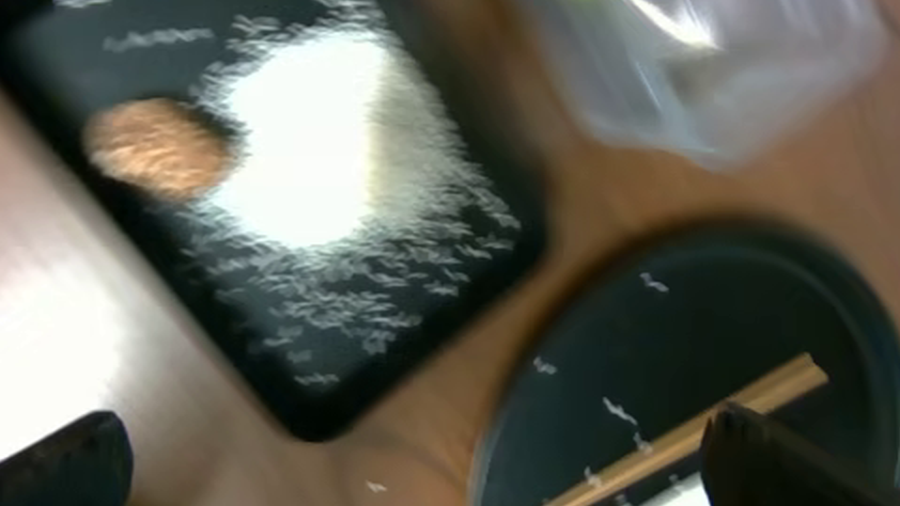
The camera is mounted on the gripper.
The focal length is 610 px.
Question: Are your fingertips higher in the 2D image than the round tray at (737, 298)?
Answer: no

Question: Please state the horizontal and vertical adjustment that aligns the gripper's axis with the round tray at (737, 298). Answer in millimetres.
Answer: 226mm to the right, then 164mm down

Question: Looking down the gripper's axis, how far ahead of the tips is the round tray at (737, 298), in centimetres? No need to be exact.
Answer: 29cm

